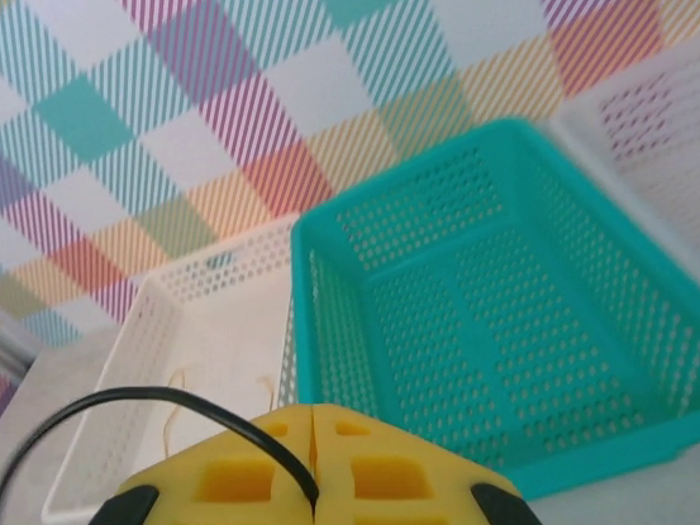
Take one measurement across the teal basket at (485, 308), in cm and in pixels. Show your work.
Real size ≈ 26.2 cm
Opposite edges: (298, 374), (673, 263)
Apparent size = sqrt((673 - 298)^2 + (374 - 263)^2) = 391 px
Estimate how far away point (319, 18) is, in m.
0.471
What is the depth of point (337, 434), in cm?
7.8
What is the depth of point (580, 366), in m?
0.386
